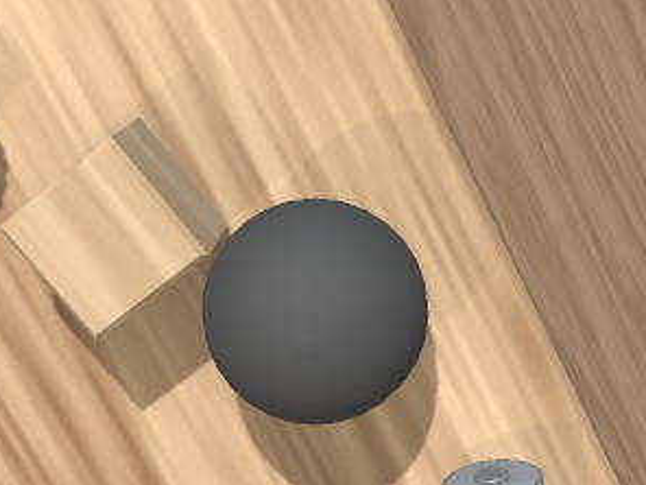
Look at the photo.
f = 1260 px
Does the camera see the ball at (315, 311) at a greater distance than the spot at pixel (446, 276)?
no
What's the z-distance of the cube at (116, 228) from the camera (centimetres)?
The camera is separated from the cube at (116, 228) by 23.1 centimetres.
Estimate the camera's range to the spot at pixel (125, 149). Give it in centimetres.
In camera coordinates, the spot at pixel (125, 149) has a depth of 23.1 centimetres.
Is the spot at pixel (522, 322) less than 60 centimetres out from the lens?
yes
